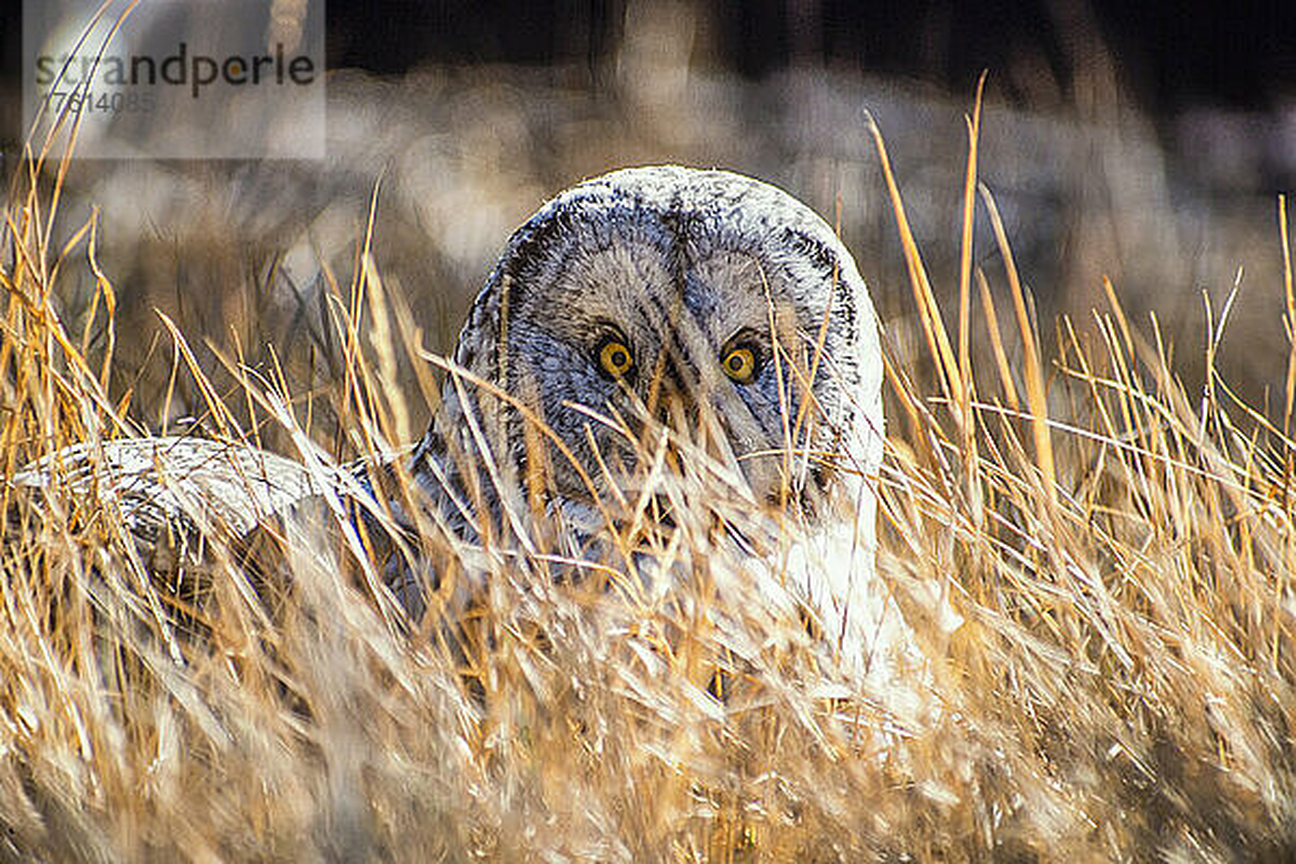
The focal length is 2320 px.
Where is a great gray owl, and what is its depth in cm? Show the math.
Location: (623, 368)
Edge pixels: (20, 478), (875, 342)
Apparent size = √((875 - 20)² + (478 - 342)²) = 866 px
Actual size ≈ 42.0 cm
Depth = focal length · actual size / apparent size = 2320 · 42.0 / 866 = 112.5 cm
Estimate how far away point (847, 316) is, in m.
1.17
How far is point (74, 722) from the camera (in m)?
0.89
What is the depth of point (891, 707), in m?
0.89
